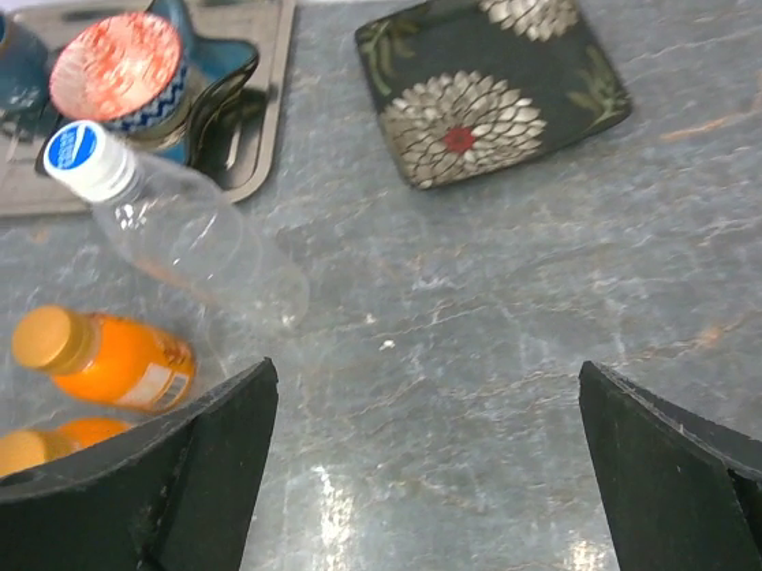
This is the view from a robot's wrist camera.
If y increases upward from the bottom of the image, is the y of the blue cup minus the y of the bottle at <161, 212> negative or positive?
Positive.
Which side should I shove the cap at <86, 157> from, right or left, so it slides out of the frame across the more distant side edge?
Left.
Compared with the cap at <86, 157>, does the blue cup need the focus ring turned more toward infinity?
Yes.
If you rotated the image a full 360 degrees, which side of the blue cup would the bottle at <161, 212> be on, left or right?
Right.
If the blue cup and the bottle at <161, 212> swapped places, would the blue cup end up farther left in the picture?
No.
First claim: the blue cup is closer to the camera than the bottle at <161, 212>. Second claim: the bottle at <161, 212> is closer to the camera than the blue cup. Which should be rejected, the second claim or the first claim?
The first claim.
